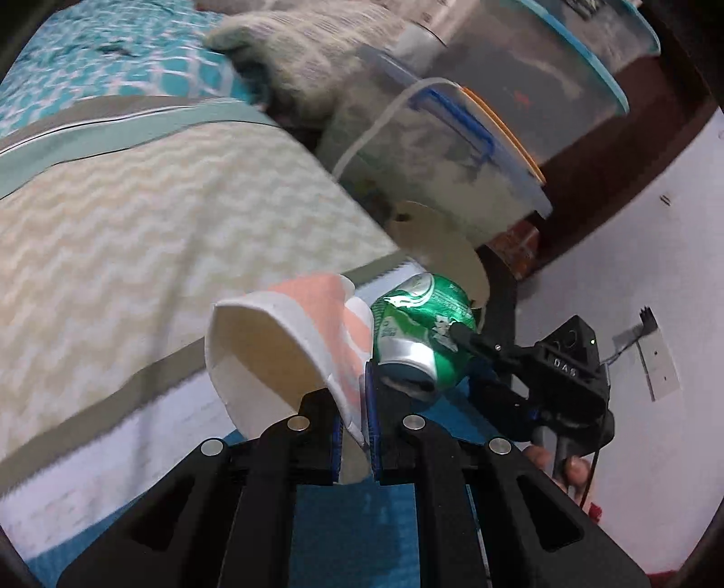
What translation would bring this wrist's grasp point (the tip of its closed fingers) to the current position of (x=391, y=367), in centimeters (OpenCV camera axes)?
(2.7, 1.1, 6.5)

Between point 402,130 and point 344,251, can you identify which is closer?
point 344,251

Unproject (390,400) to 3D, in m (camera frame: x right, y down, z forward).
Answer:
(0.012, 0.033, 0.090)

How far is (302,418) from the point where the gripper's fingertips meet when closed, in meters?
0.052

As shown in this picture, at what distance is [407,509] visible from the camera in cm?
16.8

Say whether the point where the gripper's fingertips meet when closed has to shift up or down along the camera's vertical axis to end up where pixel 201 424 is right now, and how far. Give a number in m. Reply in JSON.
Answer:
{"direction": "down", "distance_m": 0.037}

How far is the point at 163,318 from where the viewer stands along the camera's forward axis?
15.3 centimetres

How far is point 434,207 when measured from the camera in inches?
19.51

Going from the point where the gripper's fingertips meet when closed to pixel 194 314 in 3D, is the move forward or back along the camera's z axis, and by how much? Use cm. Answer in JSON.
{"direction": "forward", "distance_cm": 3.8}

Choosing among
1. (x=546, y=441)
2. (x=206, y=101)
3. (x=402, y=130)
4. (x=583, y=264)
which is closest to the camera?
(x=546, y=441)

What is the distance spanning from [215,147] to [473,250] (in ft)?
1.529

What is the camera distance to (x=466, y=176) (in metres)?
0.428

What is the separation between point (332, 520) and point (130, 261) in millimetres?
234

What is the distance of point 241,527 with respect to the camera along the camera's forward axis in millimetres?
40

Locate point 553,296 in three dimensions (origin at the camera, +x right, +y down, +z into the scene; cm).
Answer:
(82.4, -2.9, 94.2)

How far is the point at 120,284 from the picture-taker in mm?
145

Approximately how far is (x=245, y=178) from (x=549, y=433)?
38.1 centimetres

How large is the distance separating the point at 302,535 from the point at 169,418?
10.8 cm

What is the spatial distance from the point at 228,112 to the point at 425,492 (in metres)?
0.457

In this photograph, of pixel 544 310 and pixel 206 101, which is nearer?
pixel 206 101

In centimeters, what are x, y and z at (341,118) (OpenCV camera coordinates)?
(-2.6, -36.5, 46.1)

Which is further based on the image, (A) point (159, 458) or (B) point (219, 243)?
(B) point (219, 243)

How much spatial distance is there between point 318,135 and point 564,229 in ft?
3.517

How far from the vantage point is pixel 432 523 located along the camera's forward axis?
0.140 feet

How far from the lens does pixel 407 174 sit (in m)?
0.475

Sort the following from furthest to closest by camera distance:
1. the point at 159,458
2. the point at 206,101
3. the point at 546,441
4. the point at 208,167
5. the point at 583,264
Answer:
the point at 583,264 → the point at 206,101 → the point at 208,167 → the point at 546,441 → the point at 159,458

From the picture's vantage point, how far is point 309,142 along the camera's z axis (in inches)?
21.51
